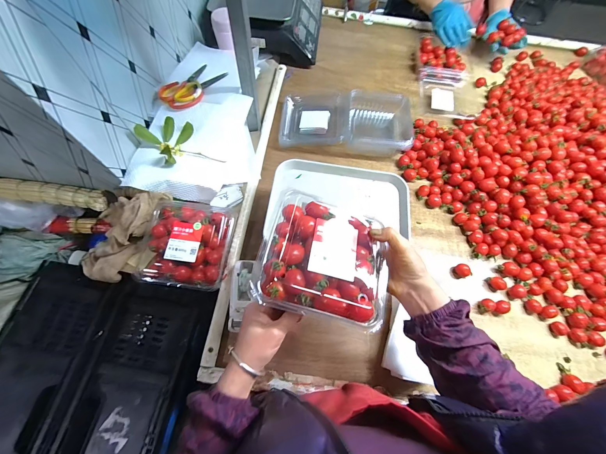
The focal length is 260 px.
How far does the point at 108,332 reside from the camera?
1.882ft

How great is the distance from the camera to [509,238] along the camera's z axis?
1.995 ft

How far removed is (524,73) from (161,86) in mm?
1139

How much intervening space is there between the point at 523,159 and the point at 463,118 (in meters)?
0.216

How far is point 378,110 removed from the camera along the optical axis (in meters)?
0.771

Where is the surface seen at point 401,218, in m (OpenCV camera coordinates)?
(0.206, -0.018, 0.543)

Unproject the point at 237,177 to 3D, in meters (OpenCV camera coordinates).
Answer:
(-0.158, -0.119, 0.627)

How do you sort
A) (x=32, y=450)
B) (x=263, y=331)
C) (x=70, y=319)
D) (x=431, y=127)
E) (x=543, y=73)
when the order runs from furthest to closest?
(x=543, y=73), (x=431, y=127), (x=70, y=319), (x=32, y=450), (x=263, y=331)

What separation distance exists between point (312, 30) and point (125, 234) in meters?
0.832

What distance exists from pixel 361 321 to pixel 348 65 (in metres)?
0.845

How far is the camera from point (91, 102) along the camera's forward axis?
0.447 meters

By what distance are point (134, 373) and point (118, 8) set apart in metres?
0.718

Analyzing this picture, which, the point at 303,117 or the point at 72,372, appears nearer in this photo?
the point at 72,372

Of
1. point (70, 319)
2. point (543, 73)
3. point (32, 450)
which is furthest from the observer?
point (543, 73)

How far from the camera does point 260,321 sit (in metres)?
0.351

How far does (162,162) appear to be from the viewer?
1.825ft

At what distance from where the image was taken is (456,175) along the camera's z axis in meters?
0.660

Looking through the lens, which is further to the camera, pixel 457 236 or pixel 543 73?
pixel 543 73

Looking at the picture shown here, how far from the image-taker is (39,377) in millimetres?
532

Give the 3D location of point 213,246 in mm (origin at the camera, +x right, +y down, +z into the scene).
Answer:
(-186, 41, 545)

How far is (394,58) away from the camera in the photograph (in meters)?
0.894

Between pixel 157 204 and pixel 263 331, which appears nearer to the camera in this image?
pixel 263 331

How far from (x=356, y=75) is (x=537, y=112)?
21.91 inches
